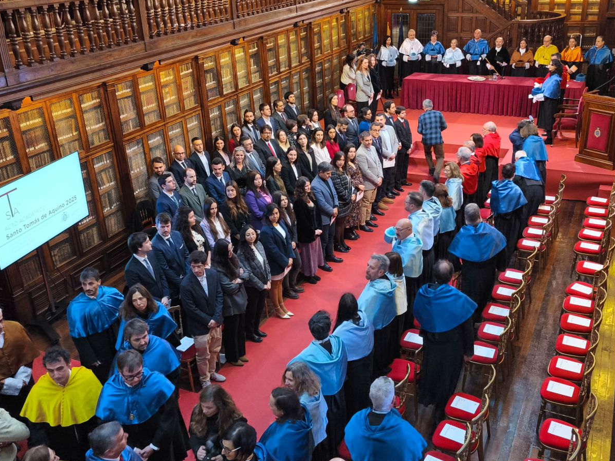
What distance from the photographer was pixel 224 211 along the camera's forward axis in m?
8.12

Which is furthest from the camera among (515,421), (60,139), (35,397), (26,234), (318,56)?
(318,56)

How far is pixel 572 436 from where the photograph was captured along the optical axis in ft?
15.3

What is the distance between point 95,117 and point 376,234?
4.70m

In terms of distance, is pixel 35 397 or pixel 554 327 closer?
pixel 35 397

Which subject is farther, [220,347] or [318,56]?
[318,56]

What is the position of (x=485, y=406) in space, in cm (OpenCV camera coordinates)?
(148, 146, 501)

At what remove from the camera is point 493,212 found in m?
8.45

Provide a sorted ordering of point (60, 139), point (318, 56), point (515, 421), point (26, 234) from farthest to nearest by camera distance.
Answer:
1. point (318, 56)
2. point (60, 139)
3. point (26, 234)
4. point (515, 421)

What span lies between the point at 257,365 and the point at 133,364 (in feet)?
9.27

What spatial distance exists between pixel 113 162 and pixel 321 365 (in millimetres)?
5547

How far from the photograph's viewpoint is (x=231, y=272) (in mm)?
6394

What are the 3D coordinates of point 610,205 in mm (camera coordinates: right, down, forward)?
(4295, -352, 8466)

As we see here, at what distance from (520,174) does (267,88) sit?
5.98 m

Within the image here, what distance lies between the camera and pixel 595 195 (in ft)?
35.7

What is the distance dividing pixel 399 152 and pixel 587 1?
9.77 metres

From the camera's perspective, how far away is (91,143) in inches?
346

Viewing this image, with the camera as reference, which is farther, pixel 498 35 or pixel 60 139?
pixel 498 35

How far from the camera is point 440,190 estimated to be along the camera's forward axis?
25.3ft

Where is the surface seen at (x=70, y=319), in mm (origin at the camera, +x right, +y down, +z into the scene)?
(-2199, 827, 5818)

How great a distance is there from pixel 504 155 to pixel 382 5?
7.78 m

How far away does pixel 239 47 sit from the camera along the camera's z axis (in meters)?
11.8

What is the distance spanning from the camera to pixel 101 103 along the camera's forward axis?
8.89 metres
